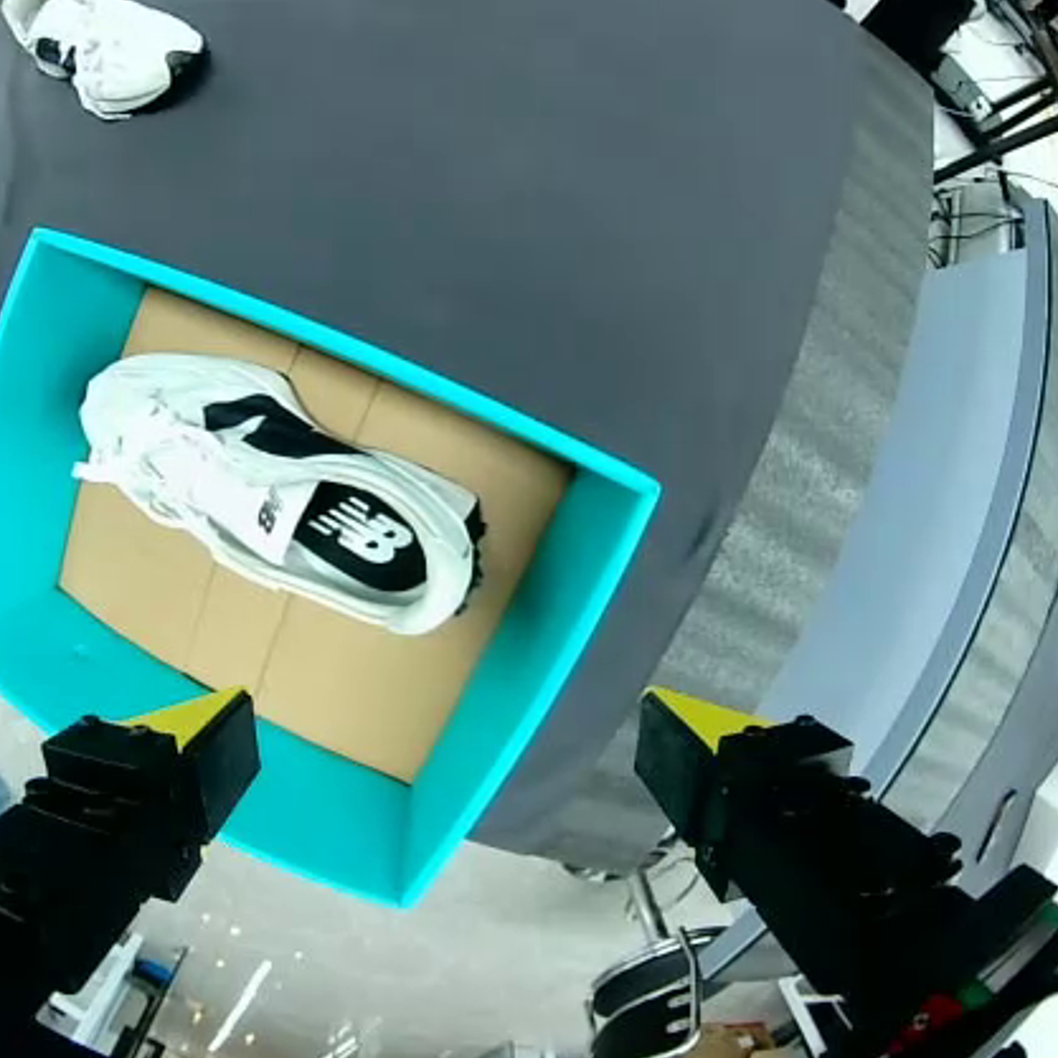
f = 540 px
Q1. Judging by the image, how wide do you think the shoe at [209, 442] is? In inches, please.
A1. Approx. 3.6 in

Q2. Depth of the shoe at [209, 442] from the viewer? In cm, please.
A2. Approx. 26.7 cm

